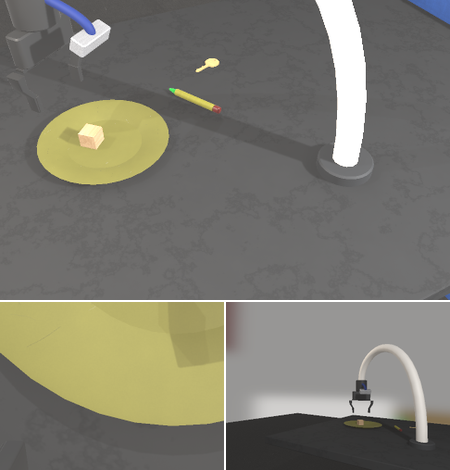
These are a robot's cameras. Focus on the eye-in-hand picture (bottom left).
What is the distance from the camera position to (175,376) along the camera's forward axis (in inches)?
7.48

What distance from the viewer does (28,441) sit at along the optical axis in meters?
0.229

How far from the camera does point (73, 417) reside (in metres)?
0.219

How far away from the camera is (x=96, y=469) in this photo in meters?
0.233

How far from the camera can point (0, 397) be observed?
0.716 feet

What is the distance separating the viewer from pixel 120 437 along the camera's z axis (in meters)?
0.222

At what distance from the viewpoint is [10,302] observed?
0.182 m

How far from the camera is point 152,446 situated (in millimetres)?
222
